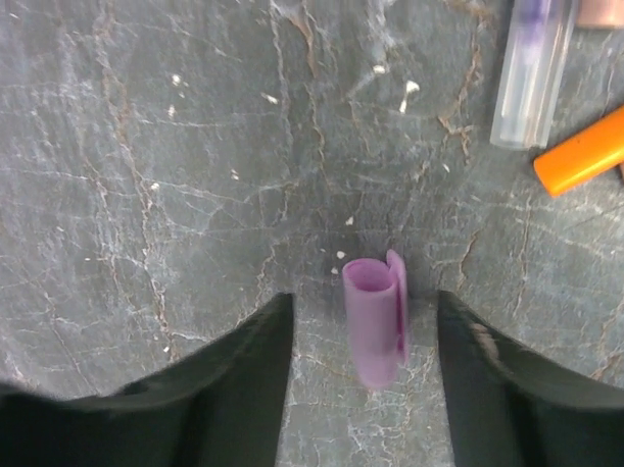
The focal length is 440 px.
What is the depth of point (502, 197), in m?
0.133
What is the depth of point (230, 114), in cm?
14.0
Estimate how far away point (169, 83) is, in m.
0.140
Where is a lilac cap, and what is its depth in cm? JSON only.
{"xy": [374, 279], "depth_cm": 14.8}
